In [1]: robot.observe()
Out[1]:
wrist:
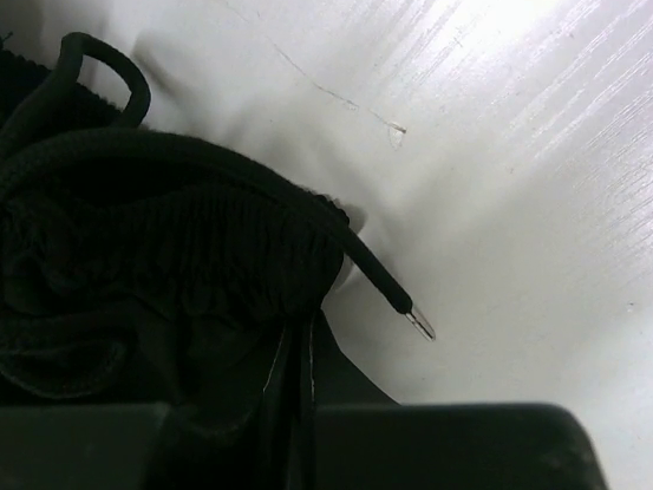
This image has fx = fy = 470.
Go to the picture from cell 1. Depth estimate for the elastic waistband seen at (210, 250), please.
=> Its depth is about 136 mm.
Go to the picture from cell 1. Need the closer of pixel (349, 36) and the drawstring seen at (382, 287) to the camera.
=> The nearer one is pixel (349, 36).
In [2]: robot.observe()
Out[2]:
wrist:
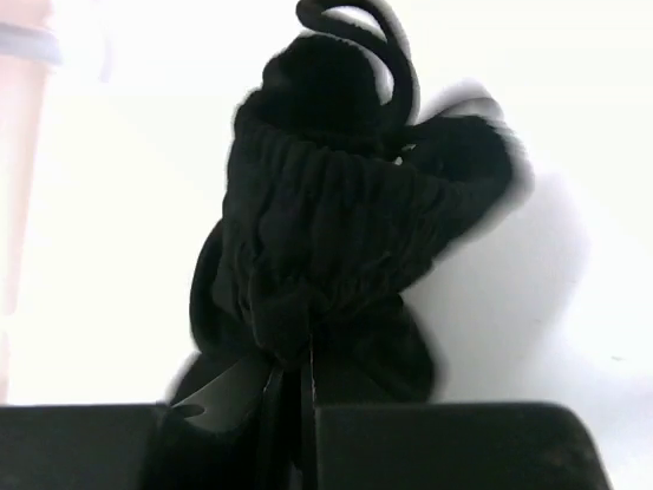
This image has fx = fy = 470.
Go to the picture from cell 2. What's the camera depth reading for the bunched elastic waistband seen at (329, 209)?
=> Close to 121 mm.
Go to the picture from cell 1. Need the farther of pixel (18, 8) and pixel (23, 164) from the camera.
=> I'd go with pixel (18, 8).
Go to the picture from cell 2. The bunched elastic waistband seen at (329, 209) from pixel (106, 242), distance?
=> I'd say 409 mm.
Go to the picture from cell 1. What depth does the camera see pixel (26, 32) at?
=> Its depth is about 155 mm.
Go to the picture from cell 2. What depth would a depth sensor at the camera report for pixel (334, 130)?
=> That's 139 mm.
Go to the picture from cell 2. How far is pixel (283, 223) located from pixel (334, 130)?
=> Approximately 37 mm.
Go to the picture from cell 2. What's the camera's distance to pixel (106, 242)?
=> Depth: 464 mm.
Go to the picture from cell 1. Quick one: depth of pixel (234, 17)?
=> 123 mm or so.
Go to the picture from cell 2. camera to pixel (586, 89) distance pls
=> 220 mm from the camera.
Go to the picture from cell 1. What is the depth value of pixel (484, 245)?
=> 122 mm from the camera.
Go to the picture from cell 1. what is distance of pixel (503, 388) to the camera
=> I'd say 137 mm.
